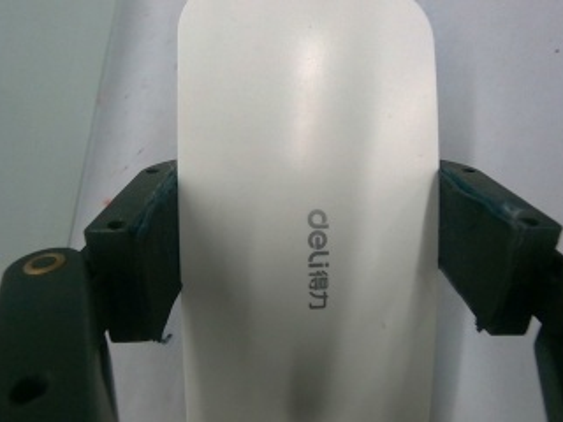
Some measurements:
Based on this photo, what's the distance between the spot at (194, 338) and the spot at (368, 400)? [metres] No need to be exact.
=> around 0.05 metres
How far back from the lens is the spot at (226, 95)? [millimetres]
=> around 95 millimetres
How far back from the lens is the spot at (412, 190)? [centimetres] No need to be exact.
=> around 10 centimetres
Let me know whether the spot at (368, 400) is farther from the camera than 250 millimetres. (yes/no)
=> no
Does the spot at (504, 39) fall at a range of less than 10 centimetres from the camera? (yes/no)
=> no
